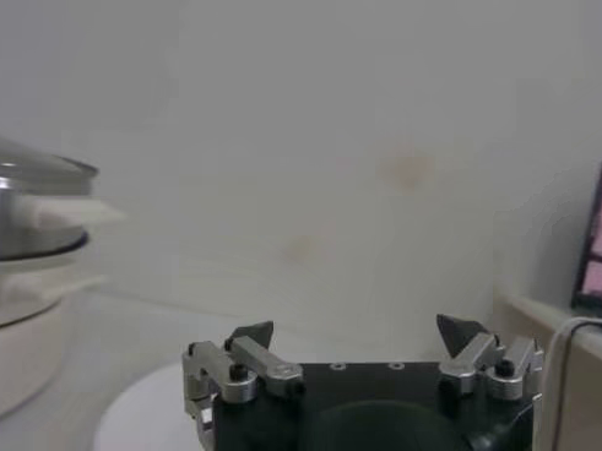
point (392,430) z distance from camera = 12.4 centimetres
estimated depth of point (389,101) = 68.9 centimetres
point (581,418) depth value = 52.2 centimetres
